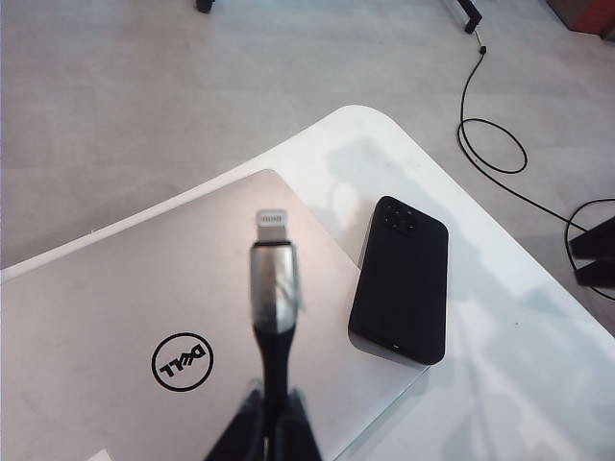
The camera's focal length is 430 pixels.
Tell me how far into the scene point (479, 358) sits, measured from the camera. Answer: 38.7 centimetres.
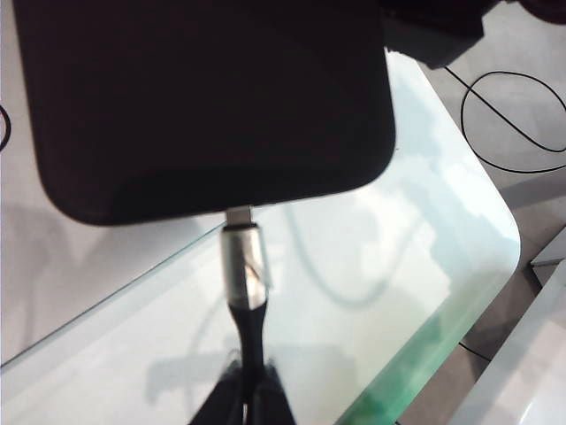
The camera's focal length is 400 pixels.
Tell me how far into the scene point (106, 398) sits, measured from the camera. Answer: 22.1 centimetres.
